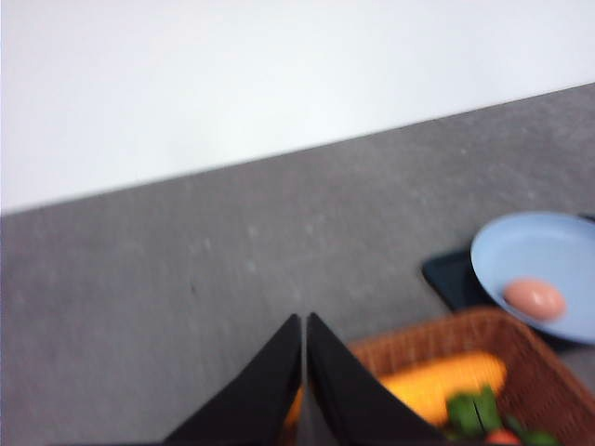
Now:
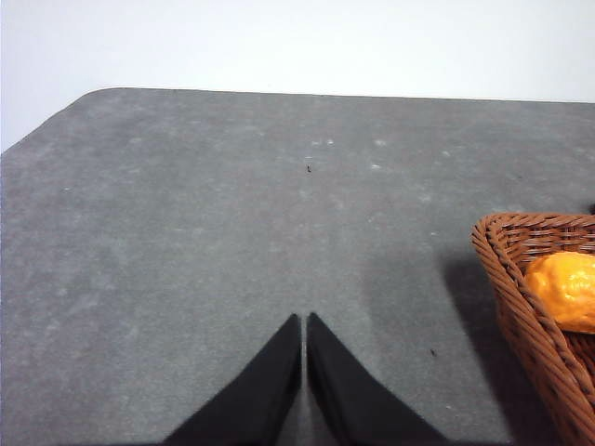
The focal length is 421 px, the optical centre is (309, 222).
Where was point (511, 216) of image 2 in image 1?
hidden
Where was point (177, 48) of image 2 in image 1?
[31, 171]
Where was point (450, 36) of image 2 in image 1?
[293, 100]
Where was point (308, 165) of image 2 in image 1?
[192, 286]
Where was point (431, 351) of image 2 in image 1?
out of view
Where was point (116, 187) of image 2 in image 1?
[18, 377]
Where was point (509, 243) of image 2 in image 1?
hidden
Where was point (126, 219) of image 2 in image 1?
[39, 417]
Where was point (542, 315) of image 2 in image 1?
out of view
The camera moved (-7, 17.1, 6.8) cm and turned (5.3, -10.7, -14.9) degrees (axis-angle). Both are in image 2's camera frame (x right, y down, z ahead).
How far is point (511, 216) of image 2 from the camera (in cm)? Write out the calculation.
In image 1: hidden, so can't triangulate
Estimated depth ≈ 29.0 cm
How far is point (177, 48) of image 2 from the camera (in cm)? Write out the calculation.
In image 1: (31, 171)
Lens distortion: small
With the camera's turn undone = (31, 171) rotated by (-5.3, 10.7, 14.9) degrees = (149, 160)
Shift in y = 160 − 48 = 112 px
Pixels from centre = 160 − 222 = -62 px
Depth = (focal length × move down − pixels from centre × move ahead) ÷ shift = (421 × 17.1 − (-62) × 6.8) ÷ 112 = (7199.1 − (-421.6)) ÷ 112 = 7620.7 ÷ 112 = 68.0 cm
